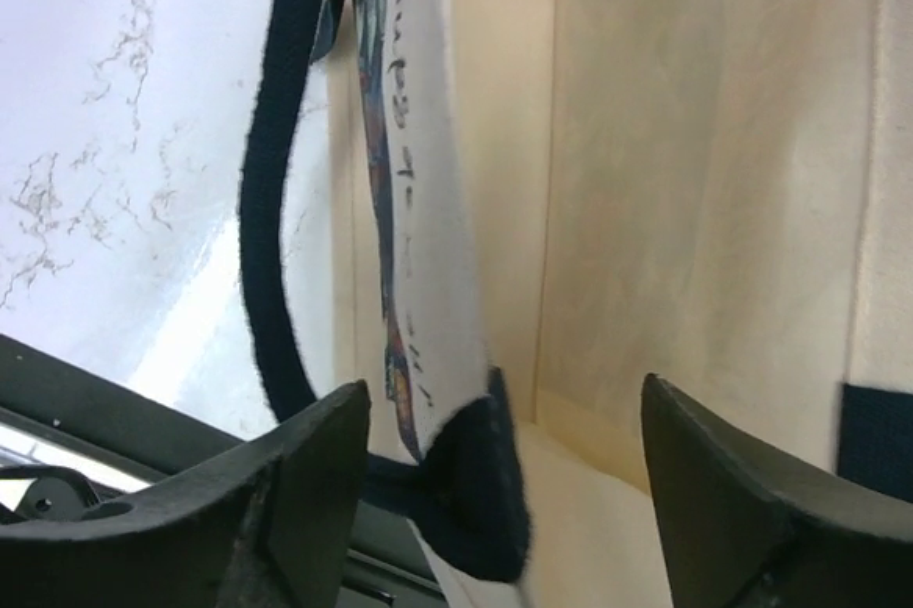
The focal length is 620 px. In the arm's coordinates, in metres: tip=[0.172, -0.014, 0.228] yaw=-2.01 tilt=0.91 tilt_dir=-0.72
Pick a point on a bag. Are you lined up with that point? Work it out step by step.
Bag: at (716, 146)
Spot straight below the gripper: (380, 348)
Error right in the picture ≈ 0.121 m
Error up in the picture ≈ 0.089 m
Picture right, in the arm's axes = (cos(yaw), sin(yaw)) = (cos(-2.01), sin(-2.01)) = (-0.425, -0.905)
Picture up, in the arm's axes = (-sin(yaw), cos(yaw)) = (0.905, -0.425)
Move = error right × picture right + error up × picture up = 0.121 × (-0.425, -0.905) + 0.089 × (0.905, -0.425) = (0.029, -0.147) m
Goal = tip + move = (0.172, -0.014) + (0.029, -0.147) = (0.201, -0.161) m
Distance to move = √(0.029² + (-0.147)²) = 0.150 m
Lined up (within 0.02 m)? 0.150 ≥ 0.02, so no
